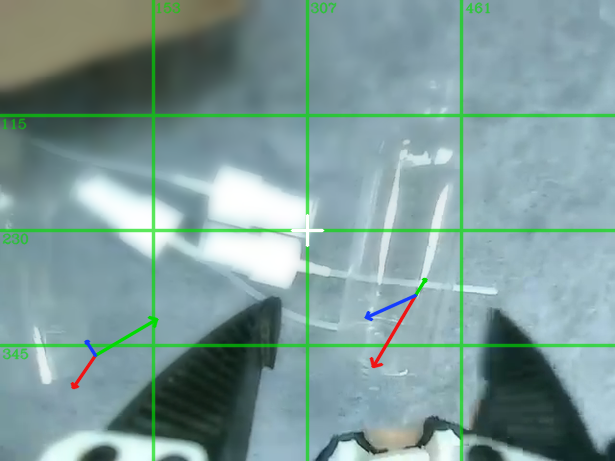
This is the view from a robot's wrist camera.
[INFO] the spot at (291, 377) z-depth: 225mm
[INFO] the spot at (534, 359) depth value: 95mm
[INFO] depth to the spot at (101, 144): 174mm
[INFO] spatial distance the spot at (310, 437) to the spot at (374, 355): 68mm
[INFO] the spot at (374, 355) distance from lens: 219mm
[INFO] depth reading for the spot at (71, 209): 187mm
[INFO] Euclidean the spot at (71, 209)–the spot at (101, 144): 34mm
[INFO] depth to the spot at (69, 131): 172mm
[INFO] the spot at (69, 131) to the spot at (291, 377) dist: 153mm
